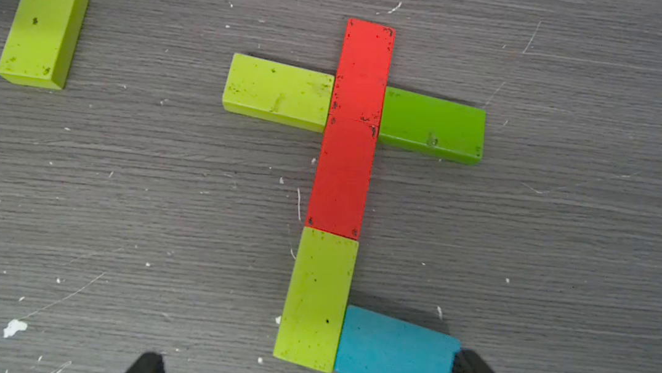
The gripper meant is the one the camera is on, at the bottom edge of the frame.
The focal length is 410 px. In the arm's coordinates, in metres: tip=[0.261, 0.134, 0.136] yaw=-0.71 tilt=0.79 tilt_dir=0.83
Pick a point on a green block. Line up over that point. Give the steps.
Green block: pixel (433, 127)
Going straight down, the gripper lands at: (311, 327)
Error right in the picture: about 0.067 m
Error up in the picture: about 0.094 m
Picture right, in the arm's axes = (cos(yaw), sin(yaw)) = (cos(-0.71), sin(-0.71)) = (0.758, -0.652)
Picture up, in the arm's axes = (-sin(yaw), cos(yaw)) = (0.652, 0.758)
Move = error right * picture right + error up * picture up = 0.067 * (0.758, -0.652) + 0.094 * (0.652, 0.758) = (0.112, 0.028) m
Goal = tip + move = (0.261, 0.134) + (0.112, 0.028) = (0.373, 0.162) m
Distance to move = sqrt(0.112^2 + 0.028^2) = 0.115 m
Lined up already (within 0.02 m)? 0.115 >= 0.02, so no
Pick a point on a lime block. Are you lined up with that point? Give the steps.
Lime block: pixel (316, 300)
Going straight down, the gripper lands at: (311, 327)
Error right in the picture: about 0.002 m
Error up in the picture: about 0.011 m
Picture right, in the arm's axes = (cos(yaw), sin(yaw)) = (cos(-0.71), sin(-0.71)) = (0.758, -0.652)
Picture up, in the arm's axes = (-sin(yaw), cos(yaw)) = (0.652, 0.758)
Move = error right * picture right + error up * picture up = 0.002 * (0.758, -0.652) + 0.011 * (0.652, 0.758) = (0.009, 0.007) m
Goal = tip + move = (0.261, 0.134) + (0.009, 0.007) = (0.270, 0.141) m
Distance to move = sqrt(0.009^2 + 0.007^2) = 0.011 m
Lined up (within 0.02 m)? 0.011 < 0.02, so yes
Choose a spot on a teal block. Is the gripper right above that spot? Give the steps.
Teal block: pixel (396, 354)
Going straight down, the gripper lands at: (311, 327)
Error right in the picture: about 0.040 m
Error up in the picture: about -0.012 m
Picture right, in the arm's axes = (cos(yaw), sin(yaw)) = (cos(-0.71), sin(-0.71)) = (0.758, -0.652)
Picture up, in the arm's axes = (-sin(yaw), cos(yaw)) = (0.652, 0.758)
Move = error right * picture right + error up * picture up = 0.040 * (0.758, -0.652) + (-0.012) * (0.652, 0.758) = (0.022, -0.035) m
Goal = tip + move = (0.261, 0.134) + (0.022, -0.035) = (0.283, 0.099) m
Distance to move = sqrt(0.022^2 + (-0.035)^2) = 0.041 m
Lined up (within 0.02 m)? 0.041 >= 0.02, so no
